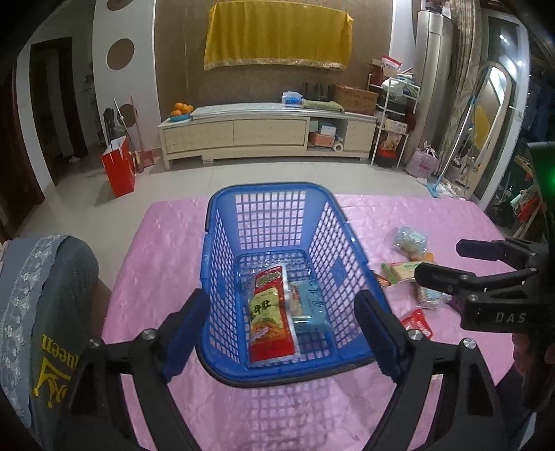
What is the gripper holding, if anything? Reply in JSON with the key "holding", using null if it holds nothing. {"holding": null}
Next: the pink table cover at 166,243 or the spot at pixel 147,201, which is closer to the camera? The pink table cover at 166,243.
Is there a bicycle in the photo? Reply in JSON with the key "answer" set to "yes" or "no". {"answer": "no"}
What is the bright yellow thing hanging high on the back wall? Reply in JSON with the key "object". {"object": "curtain"}
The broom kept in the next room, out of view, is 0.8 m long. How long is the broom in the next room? The broom in the next room is 0.8 m long.
